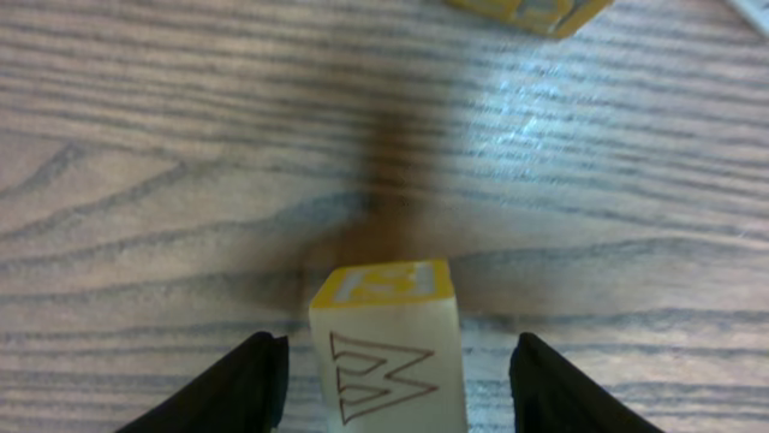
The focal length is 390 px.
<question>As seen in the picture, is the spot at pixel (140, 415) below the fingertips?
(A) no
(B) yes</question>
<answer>B</answer>
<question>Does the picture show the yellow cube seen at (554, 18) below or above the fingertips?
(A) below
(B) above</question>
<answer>B</answer>
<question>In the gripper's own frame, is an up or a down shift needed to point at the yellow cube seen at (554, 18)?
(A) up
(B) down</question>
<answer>A</answer>
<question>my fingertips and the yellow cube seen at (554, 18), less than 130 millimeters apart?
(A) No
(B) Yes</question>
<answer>B</answer>
